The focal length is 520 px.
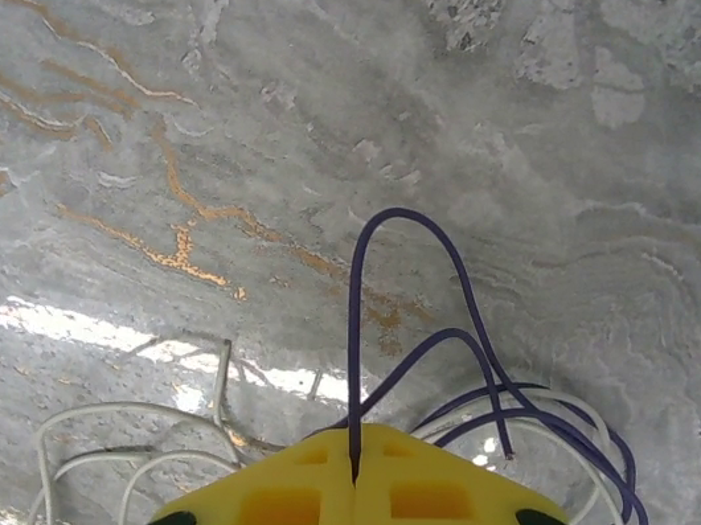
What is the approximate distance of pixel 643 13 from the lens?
10.6 centimetres

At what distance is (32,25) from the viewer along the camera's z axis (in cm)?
10.9

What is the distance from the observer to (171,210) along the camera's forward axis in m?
0.118

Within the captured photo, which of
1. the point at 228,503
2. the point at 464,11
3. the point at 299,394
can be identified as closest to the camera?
the point at 228,503

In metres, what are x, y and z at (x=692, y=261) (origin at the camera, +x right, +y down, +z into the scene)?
(0.078, 0.000, 0.117)

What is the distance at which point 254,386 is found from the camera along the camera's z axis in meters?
0.128

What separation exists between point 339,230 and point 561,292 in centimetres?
5.4

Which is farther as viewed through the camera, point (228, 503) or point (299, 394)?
point (299, 394)

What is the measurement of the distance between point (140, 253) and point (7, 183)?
0.034m

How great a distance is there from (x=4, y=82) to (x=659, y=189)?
0.147 metres

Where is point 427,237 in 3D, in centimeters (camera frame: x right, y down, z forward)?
(1.8, -0.6, 11.8)

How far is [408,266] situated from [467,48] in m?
0.049

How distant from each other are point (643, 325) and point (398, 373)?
2.31 inches

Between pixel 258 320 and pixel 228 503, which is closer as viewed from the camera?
pixel 228 503

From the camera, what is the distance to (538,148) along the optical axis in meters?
0.113

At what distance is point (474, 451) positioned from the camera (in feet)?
0.427

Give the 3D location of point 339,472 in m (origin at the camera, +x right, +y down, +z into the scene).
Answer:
(-0.002, 0.030, 0.074)

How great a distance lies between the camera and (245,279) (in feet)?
0.398

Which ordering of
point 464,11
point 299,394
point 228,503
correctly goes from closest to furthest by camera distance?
1. point 228,503
2. point 464,11
3. point 299,394

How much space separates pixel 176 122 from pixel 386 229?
5.2 centimetres

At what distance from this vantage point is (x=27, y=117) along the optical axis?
114 millimetres

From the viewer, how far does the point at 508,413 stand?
12.2 cm

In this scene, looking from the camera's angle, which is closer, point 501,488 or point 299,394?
point 501,488
